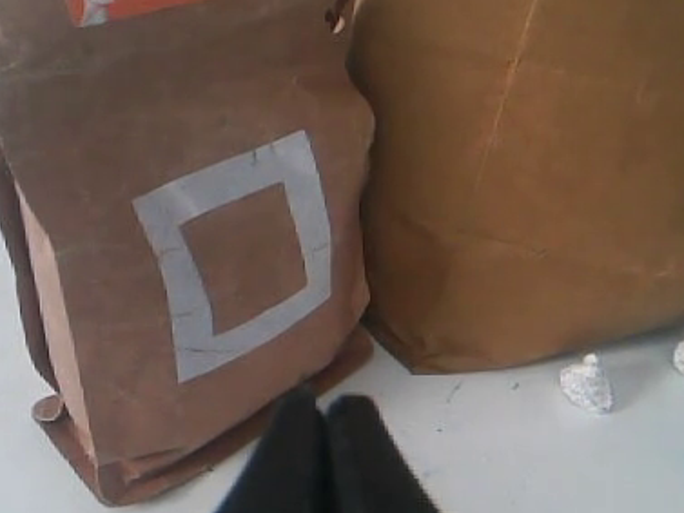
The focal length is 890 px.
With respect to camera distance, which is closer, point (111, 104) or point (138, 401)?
point (111, 104)

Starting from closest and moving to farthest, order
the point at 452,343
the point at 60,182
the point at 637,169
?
the point at 60,182 < the point at 637,169 < the point at 452,343

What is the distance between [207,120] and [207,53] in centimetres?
1.9

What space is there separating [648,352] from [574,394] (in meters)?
0.047

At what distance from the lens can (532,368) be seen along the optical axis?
34.9 centimetres

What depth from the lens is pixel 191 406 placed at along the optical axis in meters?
0.274

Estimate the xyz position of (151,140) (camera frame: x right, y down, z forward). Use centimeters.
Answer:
(-5.2, -3.2, 24.0)

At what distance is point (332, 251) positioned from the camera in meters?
0.298

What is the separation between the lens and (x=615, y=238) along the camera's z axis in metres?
0.315

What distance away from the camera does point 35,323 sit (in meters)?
0.272

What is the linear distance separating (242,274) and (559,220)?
0.374 ft

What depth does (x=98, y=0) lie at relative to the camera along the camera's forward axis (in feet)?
0.715

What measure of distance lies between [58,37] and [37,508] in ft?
0.507

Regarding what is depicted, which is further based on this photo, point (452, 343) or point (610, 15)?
point (452, 343)

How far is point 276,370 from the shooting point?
0.977 feet

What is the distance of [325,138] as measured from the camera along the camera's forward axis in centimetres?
28.3

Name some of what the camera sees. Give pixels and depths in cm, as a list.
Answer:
- bag (626,80): 27.8 cm
- pouch (189,207): 25.1 cm

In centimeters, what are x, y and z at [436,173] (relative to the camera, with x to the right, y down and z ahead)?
(3.2, -2.9, 30.5)
